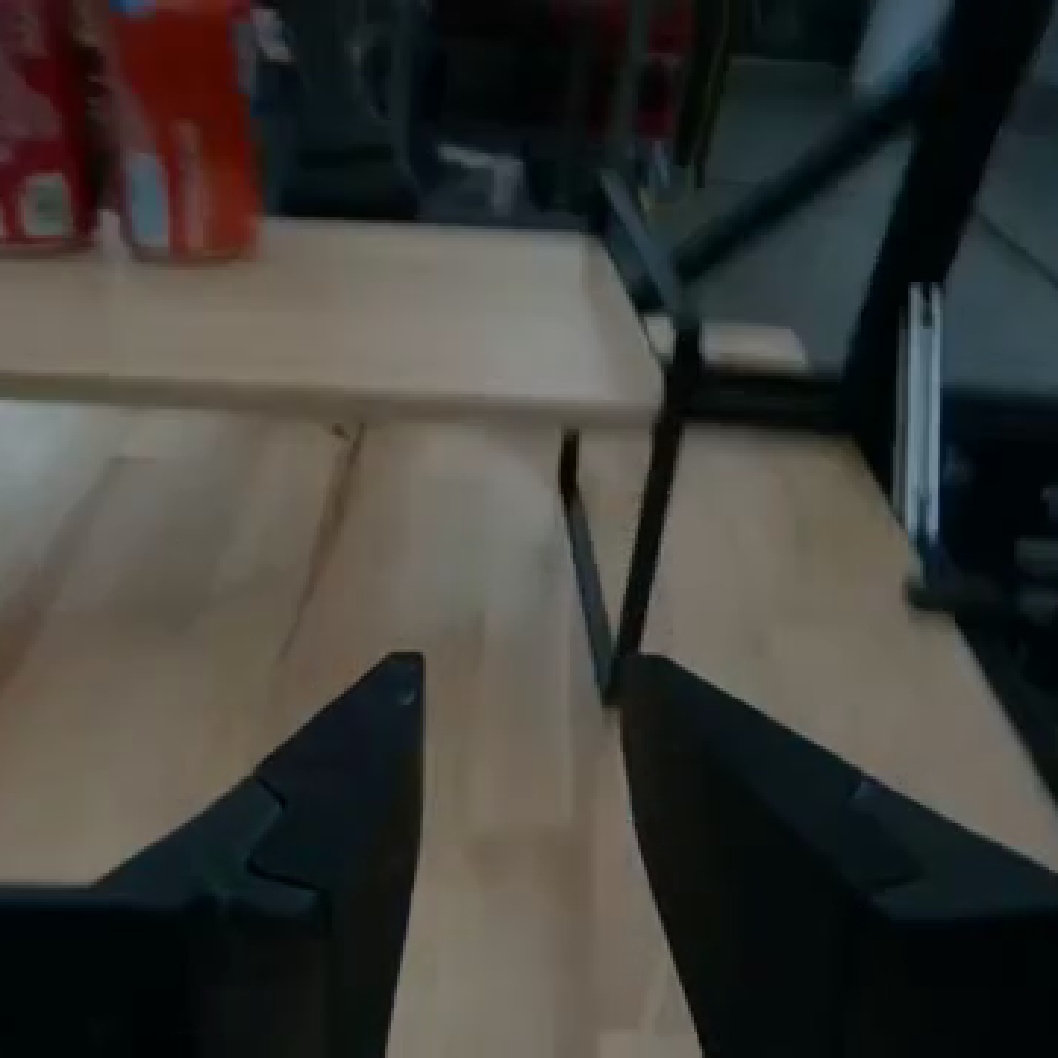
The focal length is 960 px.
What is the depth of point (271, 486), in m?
0.557
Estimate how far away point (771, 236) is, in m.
0.590
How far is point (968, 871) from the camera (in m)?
0.060
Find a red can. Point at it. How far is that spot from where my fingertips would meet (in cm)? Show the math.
Where the fingertips would meet: at (532, 704), depth ≈ 11.0 cm
Red can: at (174, 186), depth ≈ 41.0 cm
Forward = object depth - fingertip depth = 41.0 - 11.0 = 30.0 cm
Right of the fingertips ≈ -12.7 cm
Down from the fingertips ≈ -17.1 cm
Distance = √(forward² + right² + down²) = √(30.0² + (-12.7)² + (-17.1)²) = 36.8 cm
